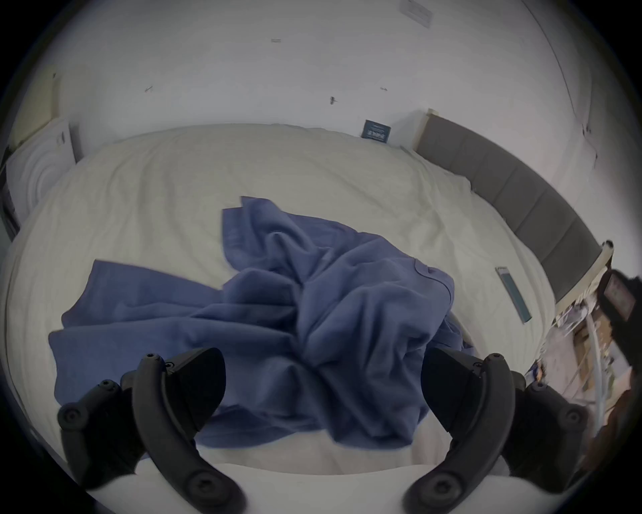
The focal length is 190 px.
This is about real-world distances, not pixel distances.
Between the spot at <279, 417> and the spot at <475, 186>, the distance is 1.00 meters.
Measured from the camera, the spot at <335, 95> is 0.75 meters away.
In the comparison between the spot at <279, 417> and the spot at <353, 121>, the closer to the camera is the spot at <279, 417>.
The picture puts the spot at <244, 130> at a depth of 0.60 meters.
